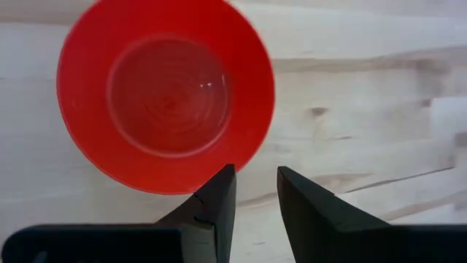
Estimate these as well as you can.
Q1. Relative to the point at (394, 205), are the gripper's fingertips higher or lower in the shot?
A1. higher

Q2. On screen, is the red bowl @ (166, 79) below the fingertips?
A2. nope

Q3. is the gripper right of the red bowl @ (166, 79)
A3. yep

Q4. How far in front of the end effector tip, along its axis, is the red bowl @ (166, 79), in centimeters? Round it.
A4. 8 cm

